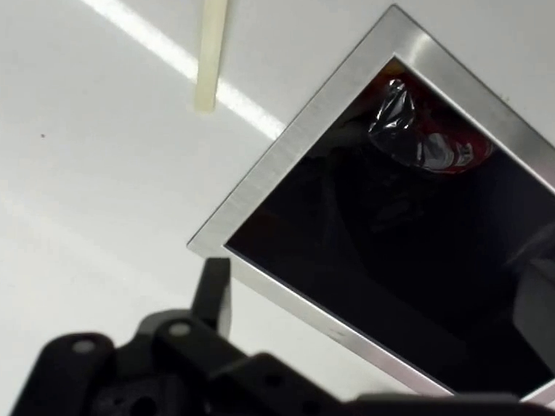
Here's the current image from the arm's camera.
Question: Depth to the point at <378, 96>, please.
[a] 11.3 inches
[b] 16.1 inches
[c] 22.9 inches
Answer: a

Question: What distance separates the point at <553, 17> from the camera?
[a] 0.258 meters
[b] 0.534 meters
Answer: a

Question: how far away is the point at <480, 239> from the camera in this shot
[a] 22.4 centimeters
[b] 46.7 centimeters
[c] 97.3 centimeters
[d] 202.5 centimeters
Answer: b

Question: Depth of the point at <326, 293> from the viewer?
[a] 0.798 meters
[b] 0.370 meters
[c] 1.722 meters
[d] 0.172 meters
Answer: b

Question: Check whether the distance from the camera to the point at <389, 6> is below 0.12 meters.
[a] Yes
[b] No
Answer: b

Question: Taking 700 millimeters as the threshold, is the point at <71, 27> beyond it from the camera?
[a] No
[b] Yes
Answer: a

